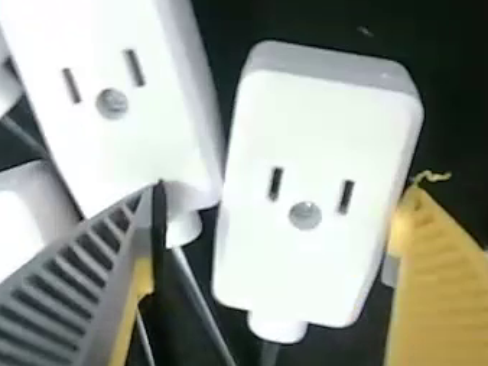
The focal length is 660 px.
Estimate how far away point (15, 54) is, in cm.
12.4
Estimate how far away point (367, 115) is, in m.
0.114
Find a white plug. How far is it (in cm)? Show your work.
Pixel: (327, 120)
Edge pixels: (225, 183), (393, 210)
Apparent size = √((393 − 225)² + (210 − 183)²) = 170 px
Real size ≈ 3.1 cm
Distance = focal length × real size / apparent size = 660 × 3.1 / 170 = 12.0 cm
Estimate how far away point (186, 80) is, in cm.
12.2
